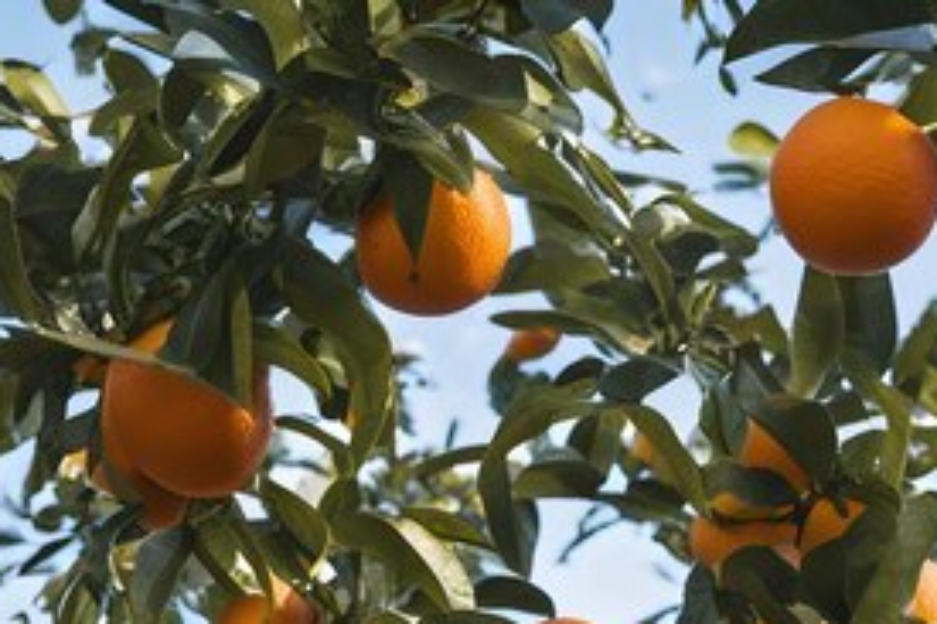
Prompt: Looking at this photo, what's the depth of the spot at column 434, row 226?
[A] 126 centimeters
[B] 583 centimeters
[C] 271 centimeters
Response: A

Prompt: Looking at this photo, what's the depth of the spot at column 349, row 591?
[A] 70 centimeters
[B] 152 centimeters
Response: B

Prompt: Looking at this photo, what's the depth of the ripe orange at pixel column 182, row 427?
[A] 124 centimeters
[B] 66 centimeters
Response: A

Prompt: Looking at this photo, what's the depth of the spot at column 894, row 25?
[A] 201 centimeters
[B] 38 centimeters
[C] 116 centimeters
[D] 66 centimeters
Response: C

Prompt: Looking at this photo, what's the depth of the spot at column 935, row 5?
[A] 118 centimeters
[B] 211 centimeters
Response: A

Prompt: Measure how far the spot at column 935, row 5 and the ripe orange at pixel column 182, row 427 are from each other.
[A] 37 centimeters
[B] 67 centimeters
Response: A

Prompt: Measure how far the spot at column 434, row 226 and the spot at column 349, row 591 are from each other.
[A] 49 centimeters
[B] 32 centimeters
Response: B

